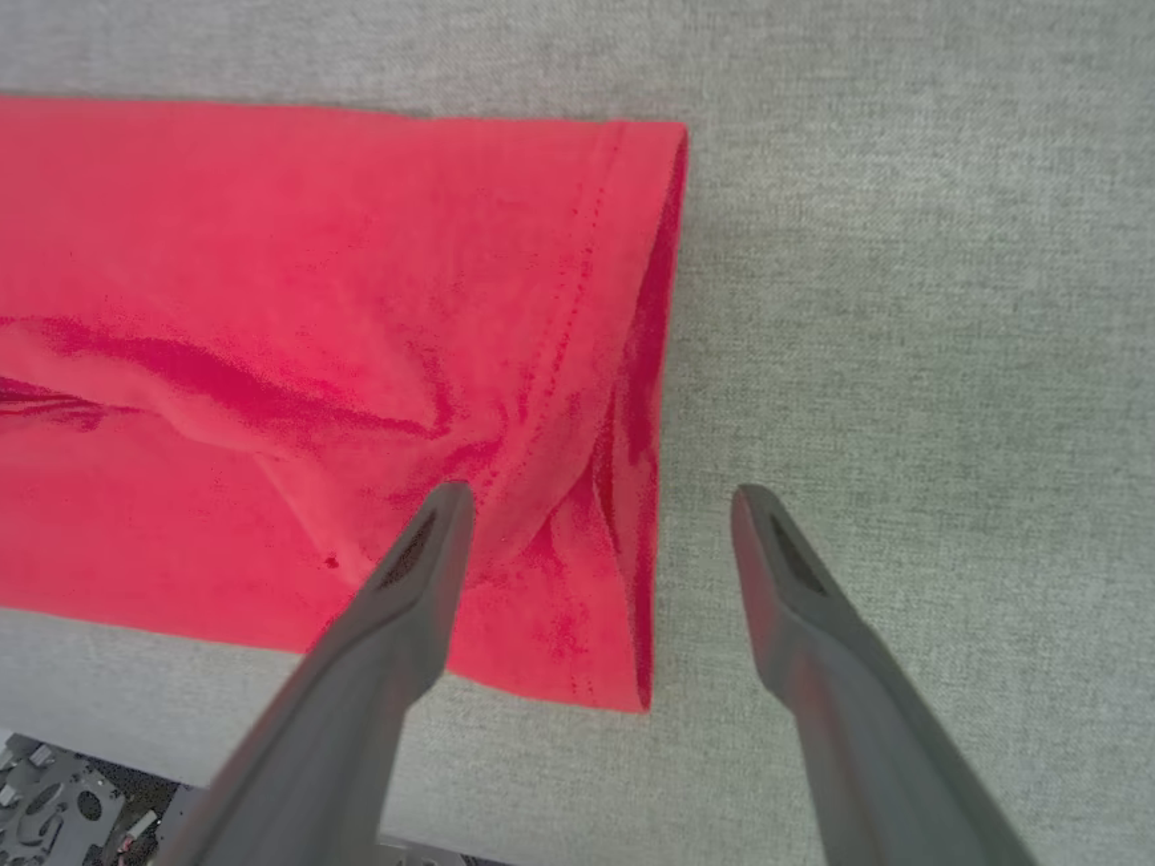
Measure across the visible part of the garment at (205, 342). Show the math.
True size ≈ 14.6 cm
Endpoints: (193, 636), (215, 105)
Apparent size = √((215 − 193)² + (636 − 105)²) = 531 px
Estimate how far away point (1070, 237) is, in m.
0.132
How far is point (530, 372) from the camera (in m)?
0.135
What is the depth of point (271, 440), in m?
0.156
